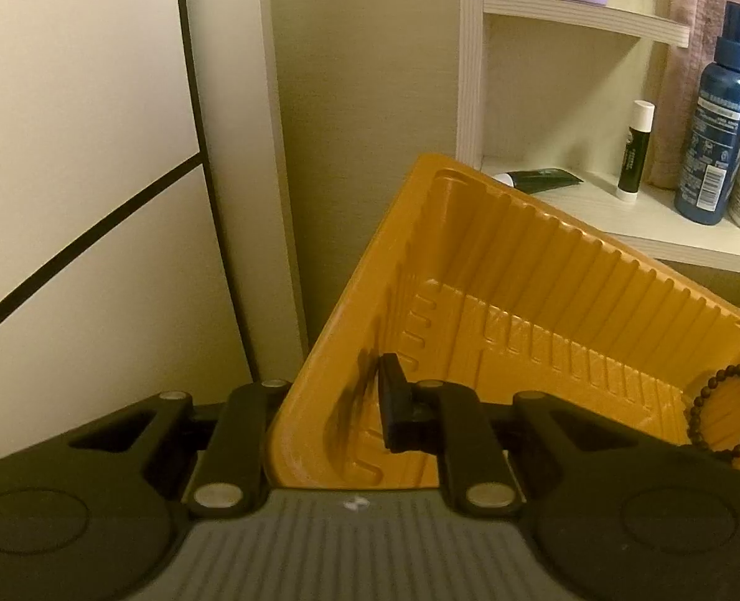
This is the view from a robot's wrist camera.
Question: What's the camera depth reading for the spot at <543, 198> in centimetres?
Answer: 32.9 centimetres

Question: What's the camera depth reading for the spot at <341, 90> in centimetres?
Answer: 38.0 centimetres

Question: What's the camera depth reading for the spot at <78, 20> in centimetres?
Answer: 23.0 centimetres

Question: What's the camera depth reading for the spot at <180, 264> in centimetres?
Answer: 41.0 centimetres

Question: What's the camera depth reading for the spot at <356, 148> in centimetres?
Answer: 41.3 centimetres

